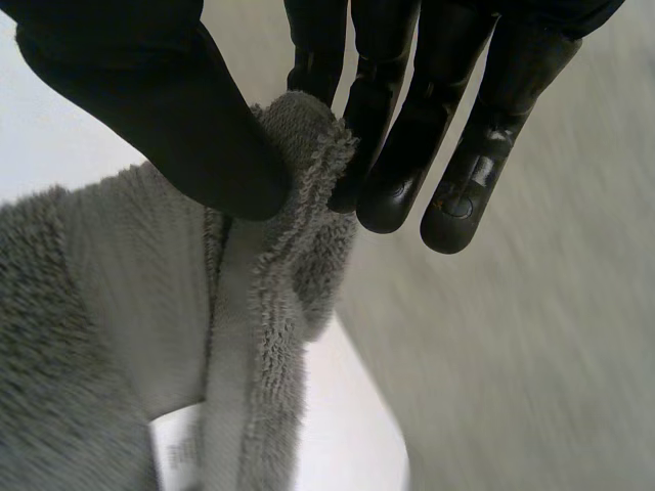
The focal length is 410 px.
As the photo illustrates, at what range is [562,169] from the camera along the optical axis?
57.5 cm

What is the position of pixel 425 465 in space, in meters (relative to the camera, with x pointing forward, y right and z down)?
(0.676, 0.171, 0.378)

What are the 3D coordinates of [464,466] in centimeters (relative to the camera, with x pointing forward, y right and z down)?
(65.7, 23.1, 37.0)

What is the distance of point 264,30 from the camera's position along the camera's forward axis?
681 mm

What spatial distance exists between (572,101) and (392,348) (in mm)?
456

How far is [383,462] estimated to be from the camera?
590mm

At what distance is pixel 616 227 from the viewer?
562 mm

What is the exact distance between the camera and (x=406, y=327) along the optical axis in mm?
662

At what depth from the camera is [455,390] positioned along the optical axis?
64.9cm

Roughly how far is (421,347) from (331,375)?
0.17 metres

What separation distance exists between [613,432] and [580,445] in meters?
0.05

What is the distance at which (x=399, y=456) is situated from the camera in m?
0.64

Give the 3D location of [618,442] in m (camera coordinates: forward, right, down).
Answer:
(0.587, 0.433, 0.295)

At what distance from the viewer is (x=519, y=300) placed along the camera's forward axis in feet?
2.00

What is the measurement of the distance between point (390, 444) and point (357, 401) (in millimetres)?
97

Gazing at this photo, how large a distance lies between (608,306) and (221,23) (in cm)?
76.8

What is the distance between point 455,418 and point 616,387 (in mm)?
236

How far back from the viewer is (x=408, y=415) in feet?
2.21
